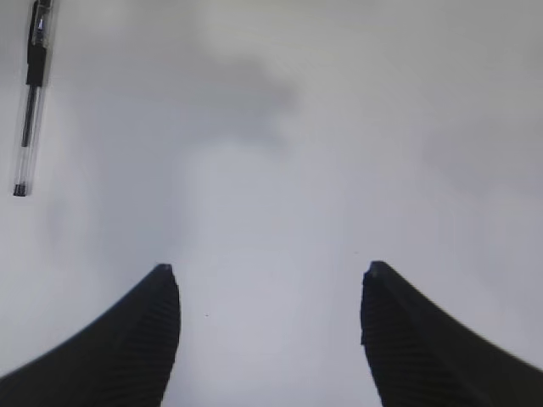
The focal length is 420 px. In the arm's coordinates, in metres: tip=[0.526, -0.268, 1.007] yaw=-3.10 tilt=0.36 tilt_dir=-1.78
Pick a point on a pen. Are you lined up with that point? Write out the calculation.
Pen: at (32, 93)
Going straight down, the gripper lands at: (239, 197)
Gap right in the image ~ -0.153 m
Gap up in the image ~ 0.080 m
Image right, in the arm's axes = (cos(yaw), sin(yaw)) = (cos(-3.10), sin(-3.10)) = (-0.999, -0.042)
Image up, in the arm's axes = (-sin(yaw), cos(yaw)) = (0.042, -0.999)
Move = gap right * image right + gap up * image up = -0.153 * (-0.999, -0.042) + 0.080 * (0.042, -0.999) = (0.156, -0.073) m
New position = tip + move = (0.526, -0.268) + (0.156, -0.073) = (0.682, -0.341) m
Length of the move = sqrt(0.156**2 + (-0.073)**2) = 0.172 m
Lined up (within 0.02 m)? 0.172 >= 0.02, so no
